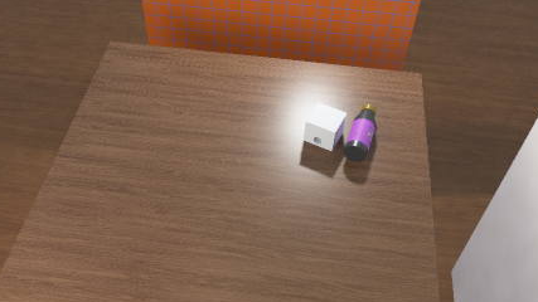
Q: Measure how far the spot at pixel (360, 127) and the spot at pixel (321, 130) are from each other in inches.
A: approx. 3.1 inches
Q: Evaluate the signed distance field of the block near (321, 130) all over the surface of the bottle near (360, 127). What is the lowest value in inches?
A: approx. 0.6 inches
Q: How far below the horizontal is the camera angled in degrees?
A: approx. 49 degrees
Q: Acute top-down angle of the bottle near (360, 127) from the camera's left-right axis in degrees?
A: approx. 71 degrees
